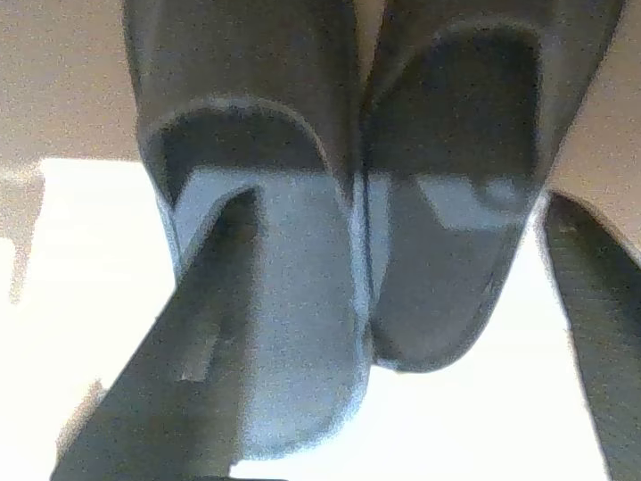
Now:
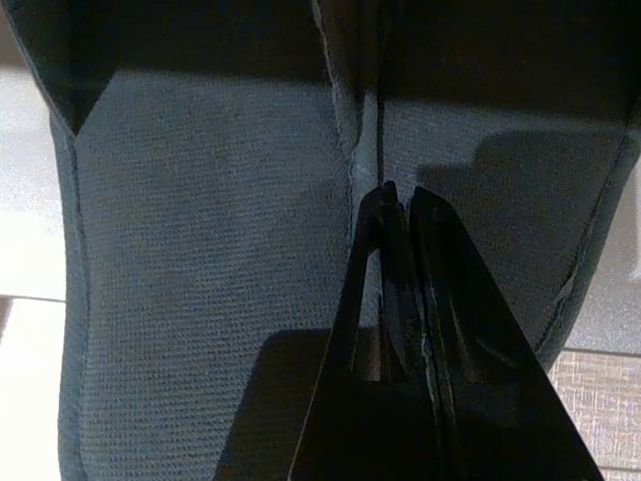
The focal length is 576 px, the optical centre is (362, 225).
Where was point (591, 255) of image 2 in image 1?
[502, 276]
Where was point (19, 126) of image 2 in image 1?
[144, 216]
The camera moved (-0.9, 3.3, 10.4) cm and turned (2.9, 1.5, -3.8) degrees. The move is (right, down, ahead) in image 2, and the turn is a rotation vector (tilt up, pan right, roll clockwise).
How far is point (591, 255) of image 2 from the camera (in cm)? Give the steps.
In image 1: (502, 276)
Lens distortion: small
Without the rotation = (502, 276) rotated by (-2.9, -1.5, 3.8) degrees = (482, 314)
Disparity in x = 482 - 591 = -109 px
Pixels from centre = 482 - 362 = 120 px
Depth = (focal length * move right - pixels from centre * move ahead) / disparity = (576 * (-0.9) - 120 * 10.4) / (-109) = (-518.4 - 1248) / (-109) = -1766.4 / (-109) = 16.2 cm
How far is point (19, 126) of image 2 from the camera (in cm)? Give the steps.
In image 1: (144, 216)
Lens distortion: small
Without the rotation = (144, 216) rotated by (-2.9, -1.5, 3.8) degrees = (127, 230)
Disparity in x = 127 - 19 = 108 px
Pixels from centre = 127 - 362 = -235 px
Depth = (focal length * move right - pixels from centre * move ahead) / disparity = (576 * (-0.9) - (-235) * 10.4) / 108 = (-518.4 - (-2444)) / 108 = 1925.6 / 108 = 17.8 cm
